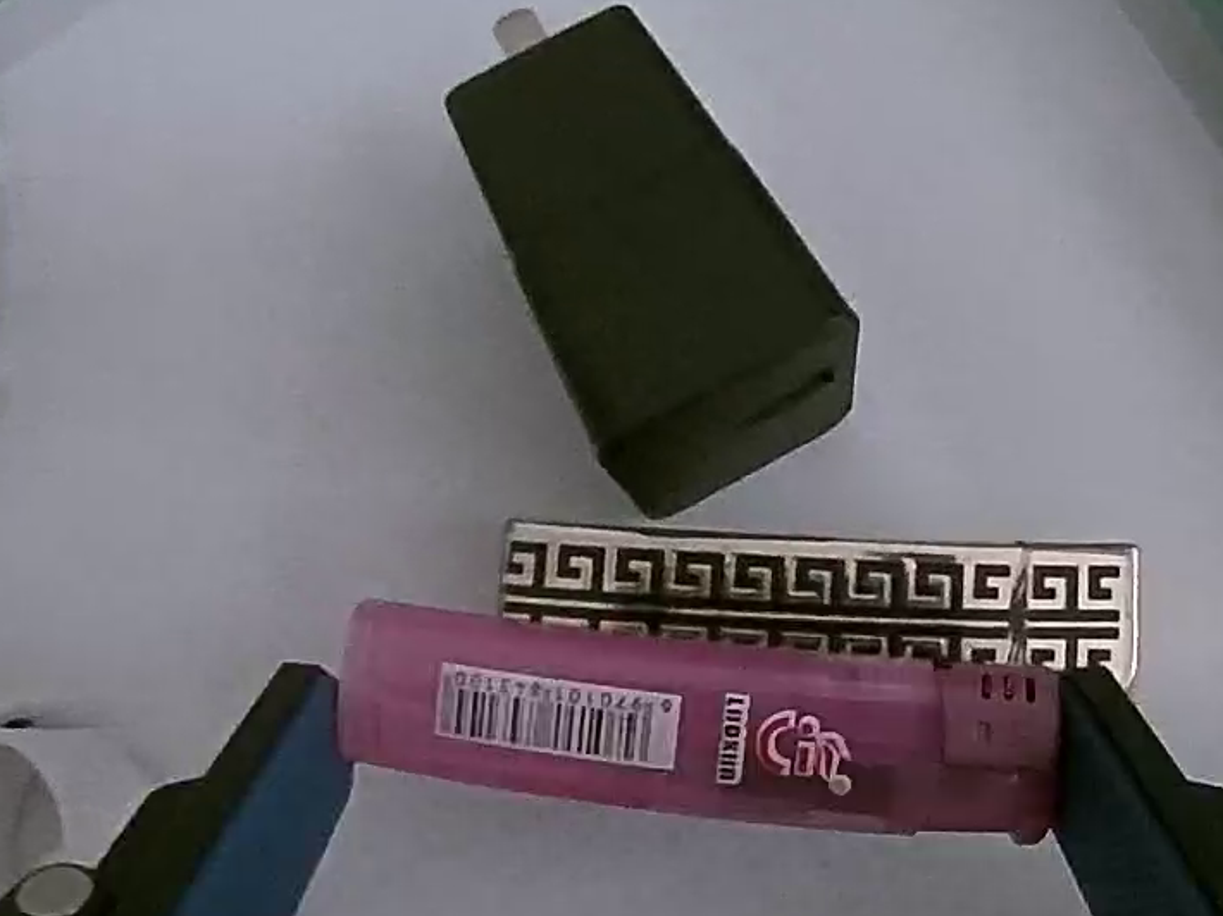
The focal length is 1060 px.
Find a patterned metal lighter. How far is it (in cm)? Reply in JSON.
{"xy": [820, 591], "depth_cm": 12.6}
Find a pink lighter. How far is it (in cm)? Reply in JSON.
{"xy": [700, 737], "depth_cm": 10.7}
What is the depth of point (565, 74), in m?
0.120
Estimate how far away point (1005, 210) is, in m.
0.151
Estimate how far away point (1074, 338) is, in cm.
14.5
